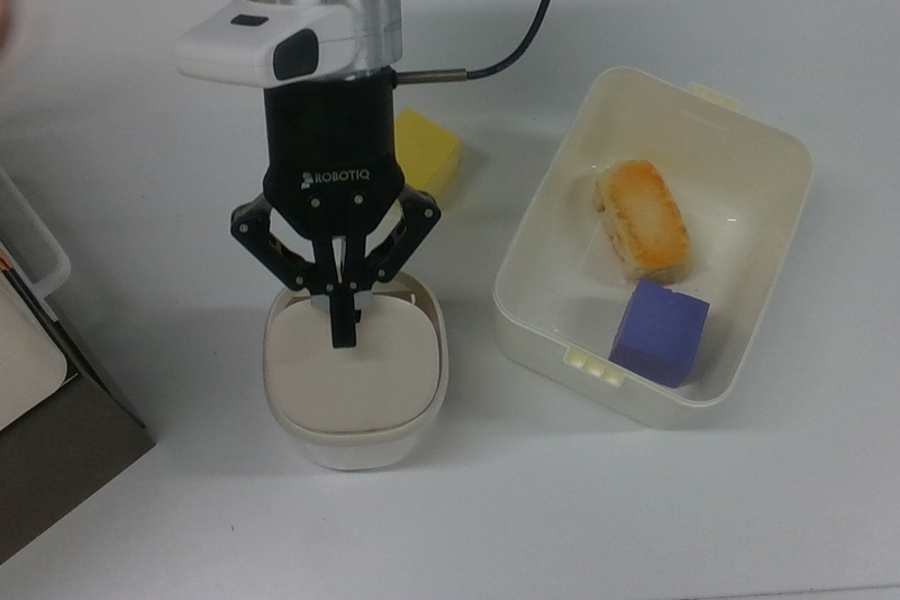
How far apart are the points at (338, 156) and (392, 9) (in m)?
0.09
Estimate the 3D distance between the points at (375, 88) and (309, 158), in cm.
5.4
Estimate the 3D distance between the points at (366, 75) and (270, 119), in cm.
6.5
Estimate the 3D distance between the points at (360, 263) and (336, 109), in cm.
10.5
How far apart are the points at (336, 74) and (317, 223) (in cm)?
9.2
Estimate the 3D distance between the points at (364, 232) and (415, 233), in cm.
3.2
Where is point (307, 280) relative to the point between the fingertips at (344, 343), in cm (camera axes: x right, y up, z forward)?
-2.0, 4.2, -3.0
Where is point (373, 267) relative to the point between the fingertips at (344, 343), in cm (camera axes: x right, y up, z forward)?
2.0, 4.9, -2.0
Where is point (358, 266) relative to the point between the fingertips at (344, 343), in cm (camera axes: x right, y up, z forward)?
1.1, 5.0, -2.7
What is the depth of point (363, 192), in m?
0.59
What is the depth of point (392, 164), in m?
0.59
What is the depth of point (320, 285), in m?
0.61
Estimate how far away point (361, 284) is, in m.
0.61
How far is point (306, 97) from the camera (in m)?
0.55
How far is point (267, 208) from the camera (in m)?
0.59
